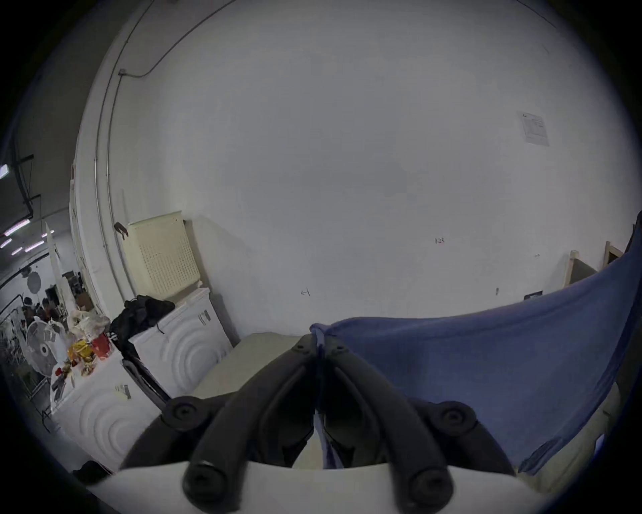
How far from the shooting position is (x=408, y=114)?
563 mm

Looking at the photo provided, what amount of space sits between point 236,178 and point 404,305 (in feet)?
3.391

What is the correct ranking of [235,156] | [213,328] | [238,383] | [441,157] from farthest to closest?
[213,328] → [235,156] → [238,383] → [441,157]

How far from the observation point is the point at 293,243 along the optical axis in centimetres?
87.9

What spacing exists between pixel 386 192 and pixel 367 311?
1.800ft

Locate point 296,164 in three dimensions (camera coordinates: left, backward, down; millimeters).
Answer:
(109, -756, -407)

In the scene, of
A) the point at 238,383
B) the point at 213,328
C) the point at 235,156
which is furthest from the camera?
the point at 213,328

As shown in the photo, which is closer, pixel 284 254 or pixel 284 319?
pixel 284 254

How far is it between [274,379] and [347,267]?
2.579 feet

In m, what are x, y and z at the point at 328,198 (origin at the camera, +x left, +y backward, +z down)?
(-0.028, -0.769, -0.247)

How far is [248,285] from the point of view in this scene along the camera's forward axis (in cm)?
104.4

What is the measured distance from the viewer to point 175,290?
2.768ft

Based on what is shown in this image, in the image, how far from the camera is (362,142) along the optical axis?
0.655 meters

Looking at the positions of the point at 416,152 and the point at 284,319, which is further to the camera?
the point at 284,319

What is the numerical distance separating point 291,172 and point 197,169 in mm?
646

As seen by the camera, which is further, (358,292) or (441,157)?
(358,292)

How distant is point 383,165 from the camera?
66.4 cm

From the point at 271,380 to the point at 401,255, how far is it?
77.7 centimetres

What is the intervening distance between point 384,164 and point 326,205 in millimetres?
293

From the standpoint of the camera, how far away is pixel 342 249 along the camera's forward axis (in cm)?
82.0

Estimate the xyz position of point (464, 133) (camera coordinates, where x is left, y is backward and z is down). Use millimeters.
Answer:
(-580, -513, -506)

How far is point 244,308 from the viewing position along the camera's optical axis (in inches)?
44.01

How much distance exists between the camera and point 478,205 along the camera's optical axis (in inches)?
23.24
